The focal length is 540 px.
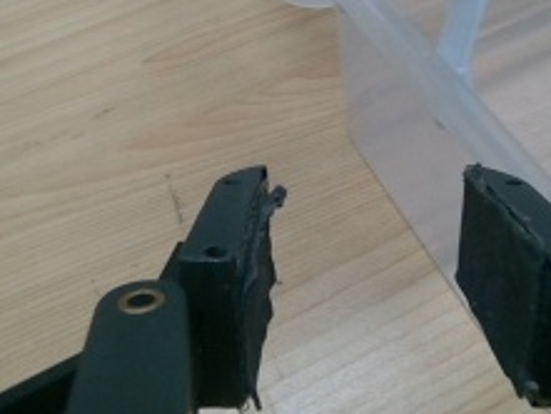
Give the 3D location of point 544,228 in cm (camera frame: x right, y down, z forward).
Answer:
(4.0, 0.3, 7.7)

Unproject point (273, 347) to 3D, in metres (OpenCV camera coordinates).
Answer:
(-0.001, 0.054, 0.210)

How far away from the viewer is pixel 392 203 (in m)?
0.23

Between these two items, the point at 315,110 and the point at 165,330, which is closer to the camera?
the point at 165,330

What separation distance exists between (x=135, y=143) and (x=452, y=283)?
164 mm

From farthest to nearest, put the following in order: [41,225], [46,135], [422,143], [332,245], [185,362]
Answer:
1. [46,135]
2. [41,225]
3. [332,245]
4. [422,143]
5. [185,362]

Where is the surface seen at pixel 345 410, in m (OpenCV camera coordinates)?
(0.025, 0.072, 0.195)

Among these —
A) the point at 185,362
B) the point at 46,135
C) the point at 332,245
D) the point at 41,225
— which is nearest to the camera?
the point at 185,362

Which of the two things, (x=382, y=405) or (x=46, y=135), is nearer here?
(x=382, y=405)

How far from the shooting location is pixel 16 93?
0.30 meters

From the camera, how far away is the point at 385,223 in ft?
0.75

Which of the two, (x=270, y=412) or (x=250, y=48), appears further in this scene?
(x=250, y=48)

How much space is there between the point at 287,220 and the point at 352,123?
5.3cm

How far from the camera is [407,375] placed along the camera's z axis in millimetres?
197

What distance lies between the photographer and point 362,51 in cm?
19.3

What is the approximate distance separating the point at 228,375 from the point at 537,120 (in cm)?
21.7

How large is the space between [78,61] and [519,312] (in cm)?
29.0

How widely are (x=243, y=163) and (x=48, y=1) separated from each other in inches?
7.34

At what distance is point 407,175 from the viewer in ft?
0.67

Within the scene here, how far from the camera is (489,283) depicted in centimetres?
8.9

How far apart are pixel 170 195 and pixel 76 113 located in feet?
0.26

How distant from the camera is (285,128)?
0.26m

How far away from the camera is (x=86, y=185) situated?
26.3 centimetres
